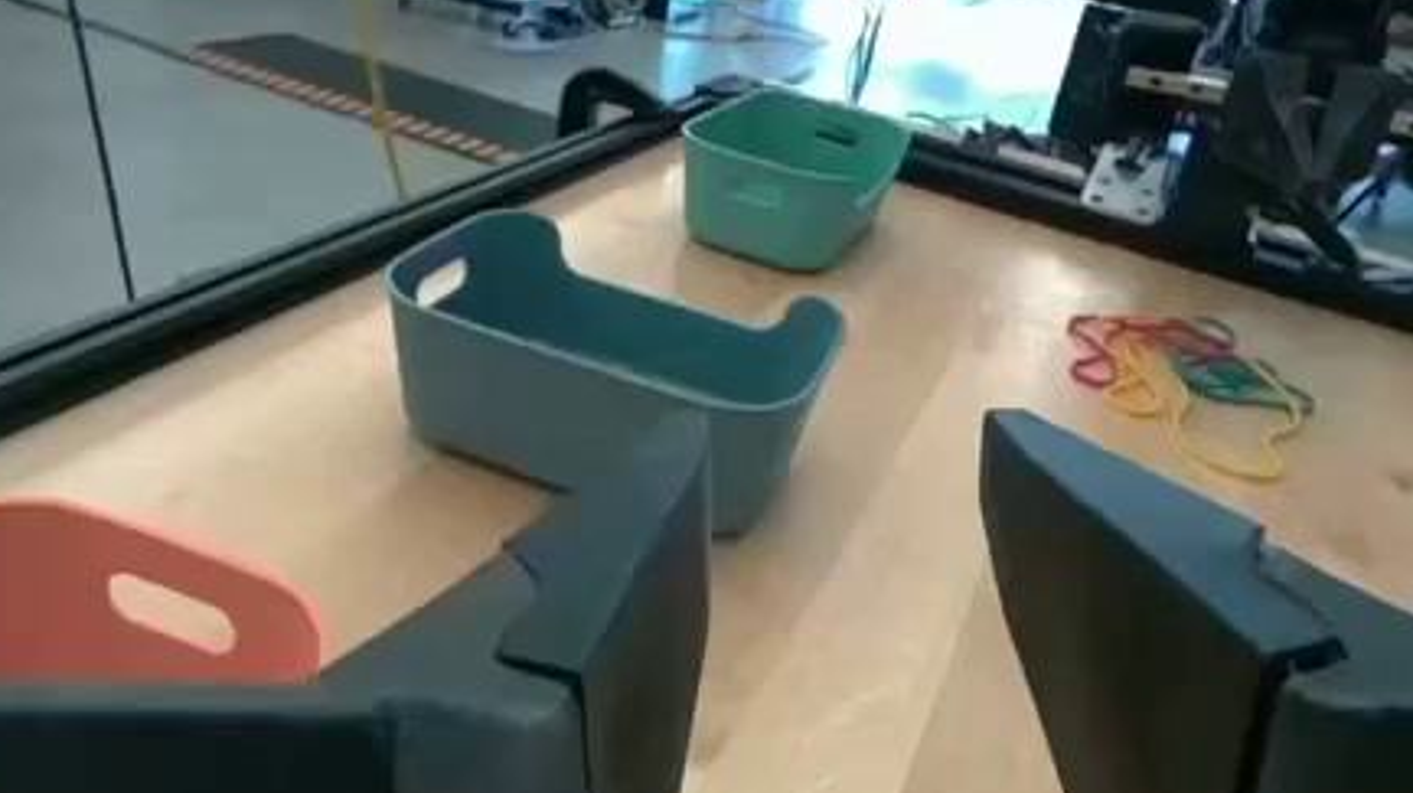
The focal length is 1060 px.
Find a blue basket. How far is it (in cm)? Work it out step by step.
Position in the image: (553, 360)
Opposite edges: (391, 305), (801, 427)
Apparent size = √((801 - 391)² + (427 - 305)²) = 428 px
Real size ≈ 13.9 cm
Depth = focal length · real size / apparent size = 1060 · 13.9 / 428 = 34.4 cm
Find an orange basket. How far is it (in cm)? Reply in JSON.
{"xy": [14, 589], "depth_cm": 23.1}
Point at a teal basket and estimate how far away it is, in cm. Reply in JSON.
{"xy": [784, 210], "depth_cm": 55.5}
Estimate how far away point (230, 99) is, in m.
3.09
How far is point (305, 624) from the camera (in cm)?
21.5
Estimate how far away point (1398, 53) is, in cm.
52.0
